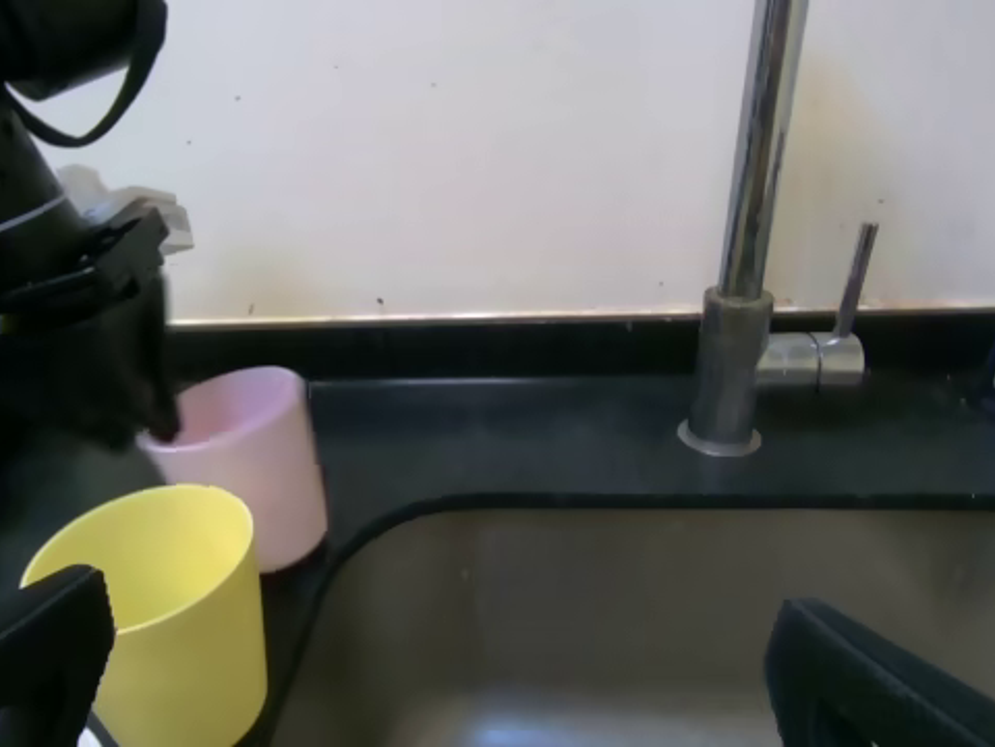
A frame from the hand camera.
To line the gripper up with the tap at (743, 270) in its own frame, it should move 17.2 centimetres right and 5.5 centimetres down.
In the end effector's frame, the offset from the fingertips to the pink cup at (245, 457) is 8.9 centimetres left, 9.7 centimetres down and 17.8 centimetres forward.
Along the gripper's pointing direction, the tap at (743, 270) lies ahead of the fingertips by 31.3 centimetres.
